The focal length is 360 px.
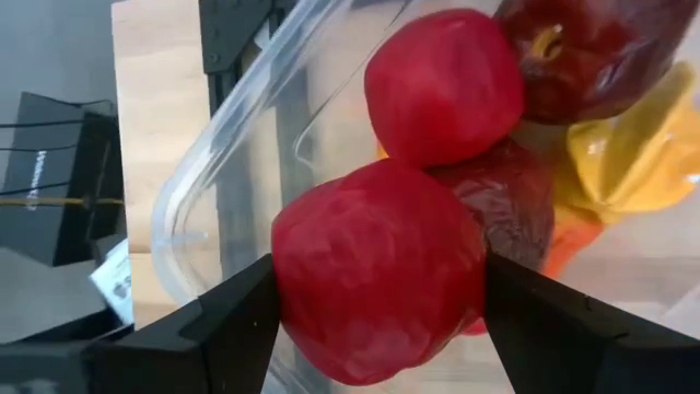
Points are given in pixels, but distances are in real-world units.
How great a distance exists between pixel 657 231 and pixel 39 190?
156.8 cm

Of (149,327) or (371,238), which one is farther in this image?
(371,238)

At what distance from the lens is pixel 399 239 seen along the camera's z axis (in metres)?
0.087

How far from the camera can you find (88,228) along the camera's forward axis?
124.0 centimetres

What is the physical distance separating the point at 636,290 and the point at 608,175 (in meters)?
0.120

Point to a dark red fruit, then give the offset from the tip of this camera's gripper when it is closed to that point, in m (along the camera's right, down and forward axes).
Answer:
(575, 56), offset (0.077, -0.075, 0.027)

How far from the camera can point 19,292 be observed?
4.569ft

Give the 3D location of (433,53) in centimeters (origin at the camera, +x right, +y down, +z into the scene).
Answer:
(3.0, -5.5, 13.1)

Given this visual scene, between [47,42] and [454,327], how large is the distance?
1.969 metres

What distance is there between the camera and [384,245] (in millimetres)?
86

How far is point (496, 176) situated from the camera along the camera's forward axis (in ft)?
0.482

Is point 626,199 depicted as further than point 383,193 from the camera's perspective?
Yes

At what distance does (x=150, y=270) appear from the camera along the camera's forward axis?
32.7cm

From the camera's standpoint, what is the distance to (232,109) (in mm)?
147

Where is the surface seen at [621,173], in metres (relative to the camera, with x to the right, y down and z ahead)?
(0.129, -0.013, 0.168)

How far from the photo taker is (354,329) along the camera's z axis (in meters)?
0.088

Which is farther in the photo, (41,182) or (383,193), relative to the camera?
(41,182)

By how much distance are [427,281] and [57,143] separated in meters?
1.471
